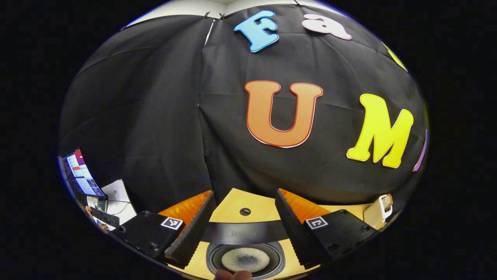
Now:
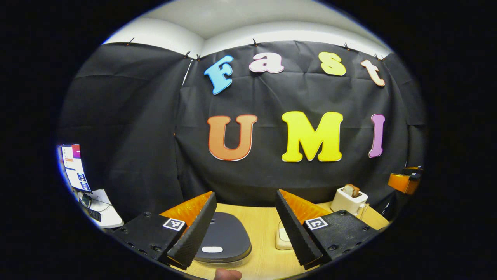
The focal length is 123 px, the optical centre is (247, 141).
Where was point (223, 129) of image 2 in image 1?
[269, 100]
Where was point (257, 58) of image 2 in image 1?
[310, 18]
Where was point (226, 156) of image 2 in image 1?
[272, 139]
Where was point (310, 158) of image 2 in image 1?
[375, 160]
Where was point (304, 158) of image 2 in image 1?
[371, 158]
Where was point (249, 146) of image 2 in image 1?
[307, 130]
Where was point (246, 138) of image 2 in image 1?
[305, 118]
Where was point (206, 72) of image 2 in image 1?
[237, 28]
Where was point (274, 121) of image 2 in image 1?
[347, 101]
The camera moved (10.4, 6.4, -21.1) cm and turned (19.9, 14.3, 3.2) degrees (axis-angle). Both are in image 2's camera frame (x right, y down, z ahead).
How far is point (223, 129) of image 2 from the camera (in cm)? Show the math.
Match in image 1: (269, 100)
Lens distortion: too large to triangulate
Depth ~ 70.6 cm
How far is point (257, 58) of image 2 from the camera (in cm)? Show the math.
Match in image 1: (310, 18)
Lens distortion: too large to triangulate
Depth ~ 65.5 cm
